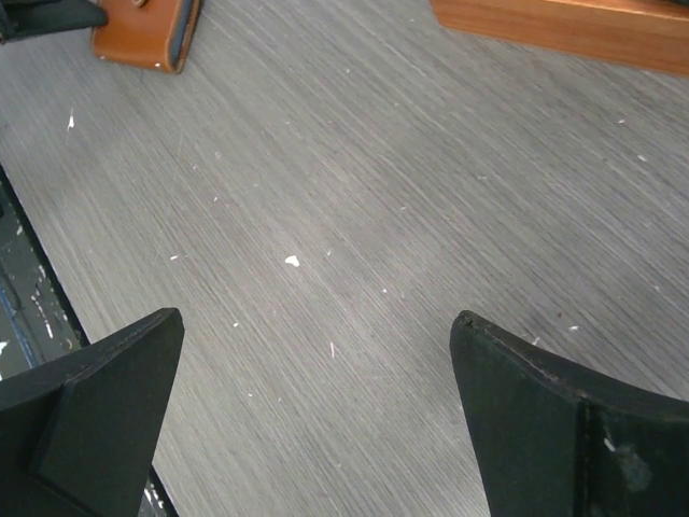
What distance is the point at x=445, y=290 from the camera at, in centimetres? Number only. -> 26.9
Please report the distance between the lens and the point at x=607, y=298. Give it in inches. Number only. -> 9.3
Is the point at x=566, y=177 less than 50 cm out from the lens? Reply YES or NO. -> YES
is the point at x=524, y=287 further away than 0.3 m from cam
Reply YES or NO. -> NO
